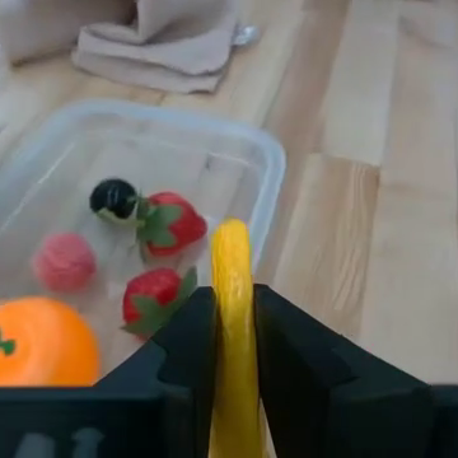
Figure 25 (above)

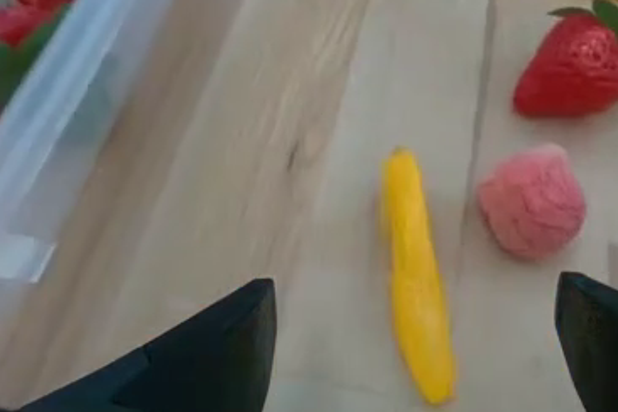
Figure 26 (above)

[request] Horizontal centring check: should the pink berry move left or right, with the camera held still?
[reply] left
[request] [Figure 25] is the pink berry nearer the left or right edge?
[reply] left
